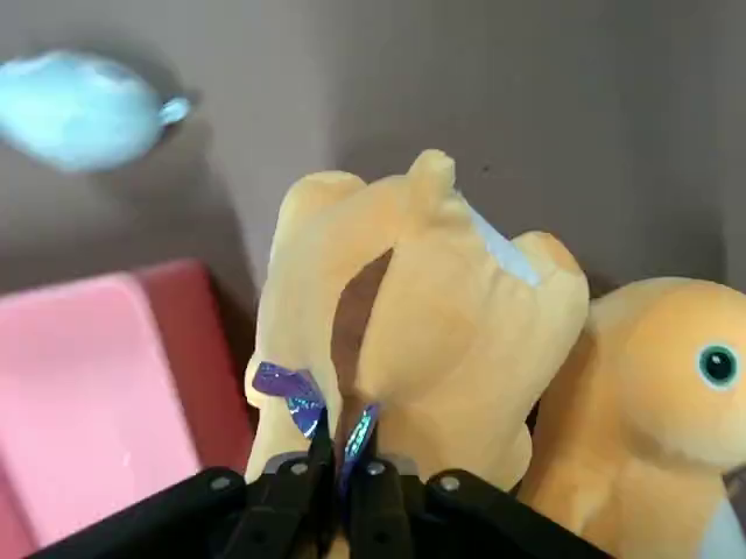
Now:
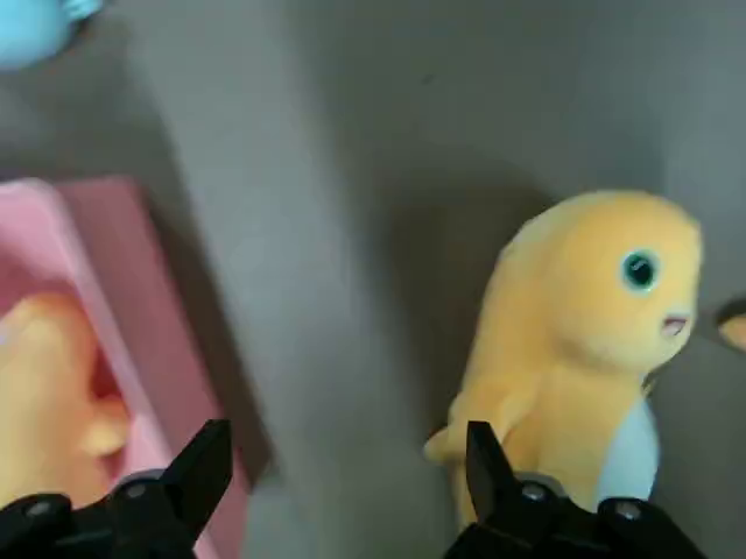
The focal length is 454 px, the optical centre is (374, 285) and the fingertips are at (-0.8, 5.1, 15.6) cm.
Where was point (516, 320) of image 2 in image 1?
[585, 411]
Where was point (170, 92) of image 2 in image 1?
[242, 181]
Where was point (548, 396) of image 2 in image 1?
[623, 493]
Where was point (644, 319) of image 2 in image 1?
[724, 415]
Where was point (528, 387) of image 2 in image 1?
[601, 482]
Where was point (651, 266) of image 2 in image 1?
[731, 359]
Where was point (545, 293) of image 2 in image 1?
[616, 384]
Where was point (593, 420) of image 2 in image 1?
[675, 524]
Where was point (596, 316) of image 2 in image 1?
[673, 411]
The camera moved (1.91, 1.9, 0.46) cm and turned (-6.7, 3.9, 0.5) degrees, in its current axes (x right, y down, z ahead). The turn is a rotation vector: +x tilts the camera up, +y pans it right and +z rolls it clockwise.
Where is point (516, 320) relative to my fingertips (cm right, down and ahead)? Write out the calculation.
Match in image 1: (585, 411)
Lens distortion: small
With the camera's turn undone = (585, 411) rotated by (6.7, -3.9, -0.5) degrees = (545, 351)
Shift in y = 351 - 320 = 31 px
Pixels from centre = 351 - 285 = 66 px
Depth = (focal length * move down - pixels from centre * move ahead) / shift = (454 * 1.9 - 66 * 0.46) / 31 = (862.6 - 30.36) / 31 = 832.24 / 31 = 26.8 cm
Right of the camera = (x - centre x) * depth / focal length = (516 - 374) * 26.8 / 454 = 8.4 cm
Down from the camera = (y - centre y) * depth / focal length = (320 - 285) * 26.8 / 454 = 2.1 cm
Offset = (right, down, depth) - fingertips = (8.4, 2.1, 26.8) - (-0.8, 5.1, 15.6) = (9.2, -3.0, 11.2) cm
If I closed now, would that point be between the fingertips? no
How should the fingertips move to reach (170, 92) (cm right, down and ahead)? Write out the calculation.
Match in image 1: (242, 181)
Lens distortion: small
With the camera's turn undone = (242, 181) rotated by (6.7, -3.9, -0.5) degrees = (201, 122)
Shift in x = 201 - 170 = 31 px
Pixels from centre = 201 - 374 = -173 px
Depth = (focal length * move right - pixels from centre * move ahead) / shift = (454 * 1.91 - (-173) * 0.46) / 31 = (867.14 - (-79.58)) / 31 = 946.72 / 31 = 30.5 cm
Right of the camera ≈ -13.9 cm
Down from the camera ≈ -13.2 cm
Offset = (right, down, depth) - fingertips = (-13.9, -13.2, 30.5) - (-0.8, 5.1, 15.6) = (-13.1, -18.3, 14.9) cm
If I closed now, would that point be between the fingertips? no
